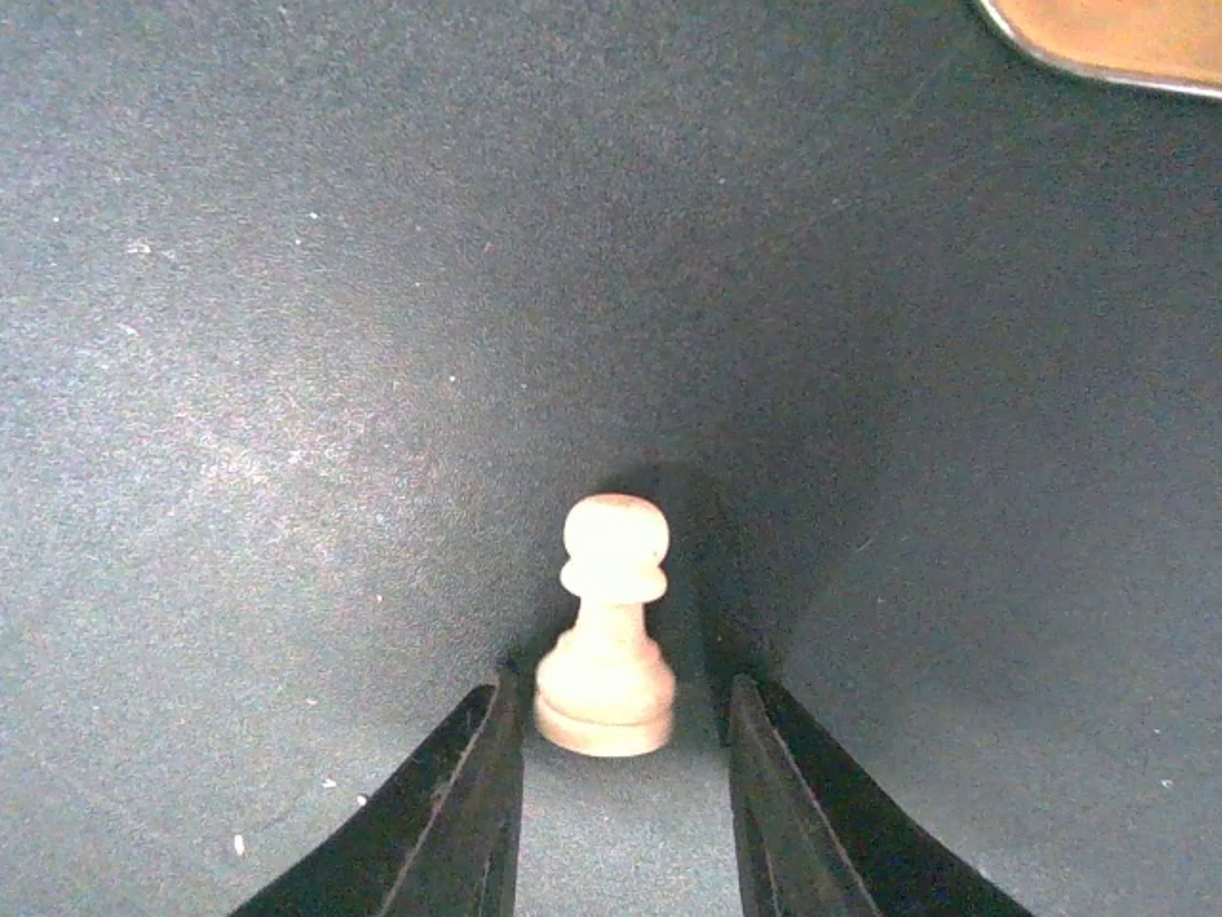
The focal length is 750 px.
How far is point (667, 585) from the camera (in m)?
0.090
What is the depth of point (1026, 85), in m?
0.070
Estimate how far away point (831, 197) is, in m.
0.075
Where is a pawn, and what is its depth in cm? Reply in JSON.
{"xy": [604, 686], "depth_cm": 8.5}
